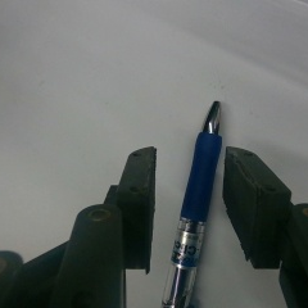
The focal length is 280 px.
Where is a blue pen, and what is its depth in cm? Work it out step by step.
Pixel: (202, 186)
Opposite edges: (183, 203), (208, 208)
Size in pixels = sqrt((208 - 183)^2 + (208 - 203)^2) = 25 px
True size ≈ 1.1 cm
Depth = focal length * true size / size in pixels = 280 * 1.1 / 25 = 12.3 cm
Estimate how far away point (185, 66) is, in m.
0.141
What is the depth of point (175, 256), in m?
0.121
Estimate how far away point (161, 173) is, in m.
0.136
